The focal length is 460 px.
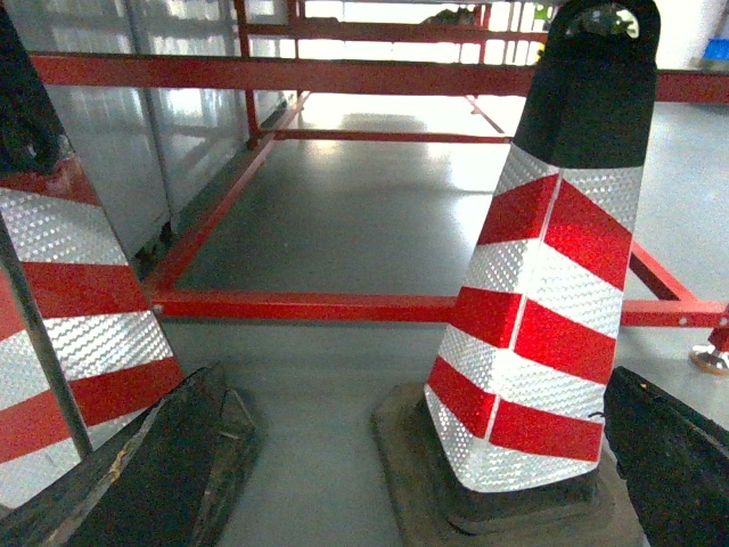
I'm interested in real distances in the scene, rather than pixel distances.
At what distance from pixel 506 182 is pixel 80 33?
2.873 feet

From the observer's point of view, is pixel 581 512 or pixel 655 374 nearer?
pixel 581 512

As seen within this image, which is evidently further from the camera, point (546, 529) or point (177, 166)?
point (177, 166)

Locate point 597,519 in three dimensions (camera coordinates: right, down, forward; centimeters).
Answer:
(30.4, 32.2, 62.8)

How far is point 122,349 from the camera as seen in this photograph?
0.518 m

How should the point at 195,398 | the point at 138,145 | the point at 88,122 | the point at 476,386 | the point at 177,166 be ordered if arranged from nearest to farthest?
the point at 195,398, the point at 476,386, the point at 88,122, the point at 138,145, the point at 177,166

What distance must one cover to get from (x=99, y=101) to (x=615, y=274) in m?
0.994

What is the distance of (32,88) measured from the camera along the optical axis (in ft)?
1.335

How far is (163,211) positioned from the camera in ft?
3.978

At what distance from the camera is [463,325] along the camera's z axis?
601 millimetres

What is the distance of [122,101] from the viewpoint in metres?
1.004

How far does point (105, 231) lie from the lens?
1.618 ft

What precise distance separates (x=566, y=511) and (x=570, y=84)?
54.0 cm

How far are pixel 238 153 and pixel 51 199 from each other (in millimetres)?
1535

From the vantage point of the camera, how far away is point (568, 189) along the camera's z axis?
43.5 centimetres

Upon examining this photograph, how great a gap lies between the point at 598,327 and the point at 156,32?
1.207 metres

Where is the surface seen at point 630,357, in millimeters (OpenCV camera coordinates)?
(539, 155, 971)

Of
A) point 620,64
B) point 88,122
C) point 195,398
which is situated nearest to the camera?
point 195,398

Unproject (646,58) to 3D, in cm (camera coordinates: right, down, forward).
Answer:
(24.2, -20.2, 41.1)

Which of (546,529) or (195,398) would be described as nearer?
(195,398)

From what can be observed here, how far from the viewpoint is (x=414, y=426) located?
75.9cm

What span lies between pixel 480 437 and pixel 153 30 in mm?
1187

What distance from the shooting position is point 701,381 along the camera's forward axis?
915mm
